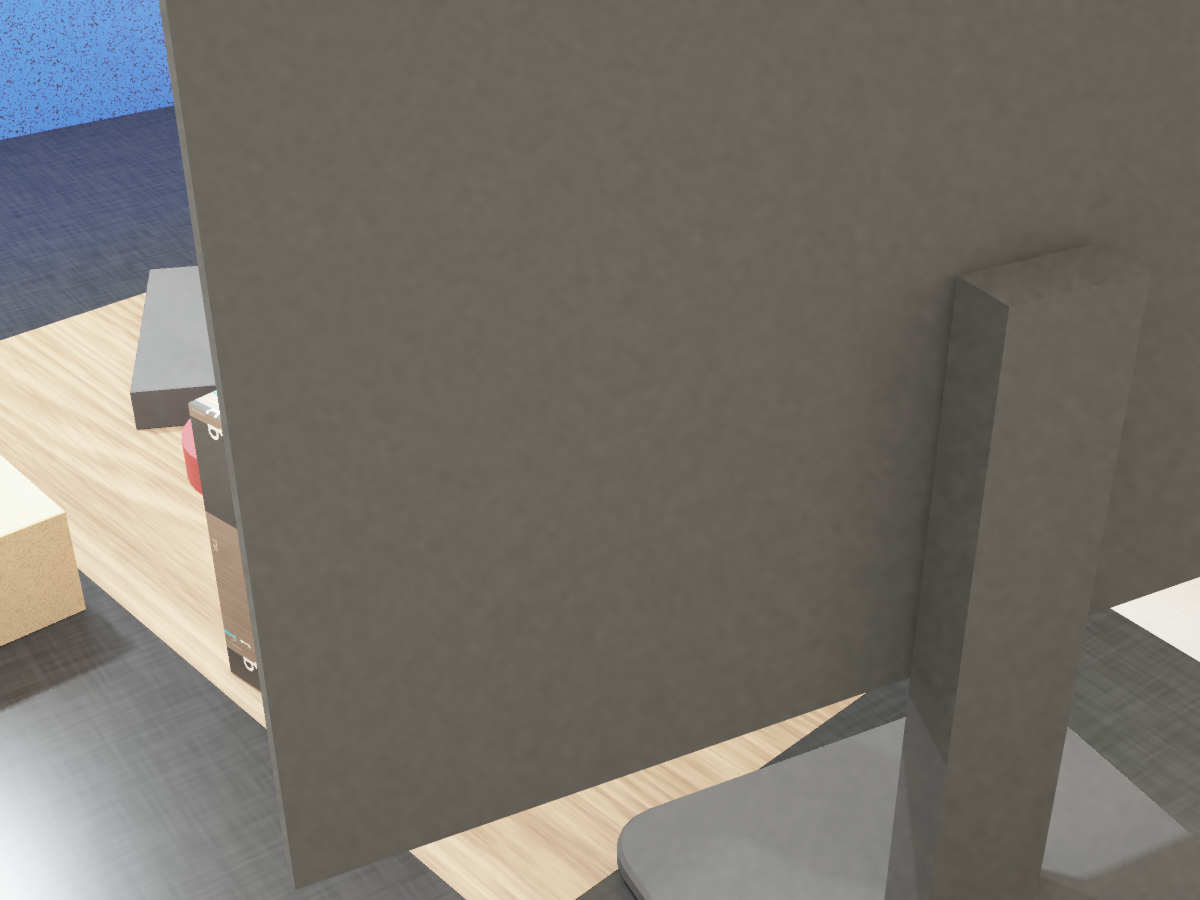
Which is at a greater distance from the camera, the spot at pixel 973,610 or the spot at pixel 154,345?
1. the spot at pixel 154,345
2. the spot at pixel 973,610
1.
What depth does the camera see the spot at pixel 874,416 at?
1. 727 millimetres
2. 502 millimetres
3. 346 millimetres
2.
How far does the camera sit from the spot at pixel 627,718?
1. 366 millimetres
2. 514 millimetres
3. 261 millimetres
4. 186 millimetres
2.
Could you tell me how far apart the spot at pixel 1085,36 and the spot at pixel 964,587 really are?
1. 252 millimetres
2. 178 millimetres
2.
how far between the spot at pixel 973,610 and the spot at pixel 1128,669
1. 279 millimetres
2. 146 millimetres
1.
